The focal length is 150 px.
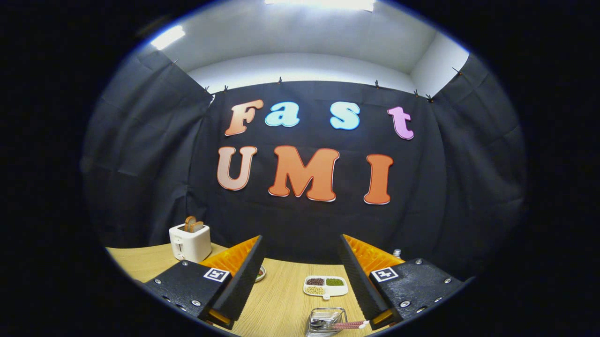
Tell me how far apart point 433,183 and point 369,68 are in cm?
127.0

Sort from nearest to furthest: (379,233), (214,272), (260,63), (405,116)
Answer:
1. (214,272)
2. (379,233)
3. (405,116)
4. (260,63)

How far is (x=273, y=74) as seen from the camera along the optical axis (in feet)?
3.577

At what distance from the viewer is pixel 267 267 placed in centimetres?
54.1

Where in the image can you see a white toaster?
[190, 241]

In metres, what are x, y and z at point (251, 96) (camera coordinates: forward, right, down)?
(1.001, -0.417, -0.698)

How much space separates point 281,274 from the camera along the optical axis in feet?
1.617

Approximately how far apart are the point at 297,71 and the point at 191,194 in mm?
1464

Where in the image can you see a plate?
(260, 273)

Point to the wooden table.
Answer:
[281, 299]

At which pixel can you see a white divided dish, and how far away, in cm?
(326, 286), 38.2 cm

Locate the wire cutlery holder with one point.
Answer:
[325,316]

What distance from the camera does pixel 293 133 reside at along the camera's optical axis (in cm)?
88.7

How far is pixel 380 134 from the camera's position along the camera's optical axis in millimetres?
824

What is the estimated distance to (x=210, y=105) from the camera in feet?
3.486

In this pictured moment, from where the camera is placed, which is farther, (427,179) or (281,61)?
(281,61)

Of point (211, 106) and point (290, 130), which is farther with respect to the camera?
point (211, 106)

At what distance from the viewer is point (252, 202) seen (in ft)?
2.779

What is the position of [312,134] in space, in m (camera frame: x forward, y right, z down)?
(0.867, 0.049, -0.269)

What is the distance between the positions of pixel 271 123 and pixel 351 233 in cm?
89.5

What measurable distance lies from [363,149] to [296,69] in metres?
1.042

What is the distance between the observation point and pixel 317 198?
0.800m
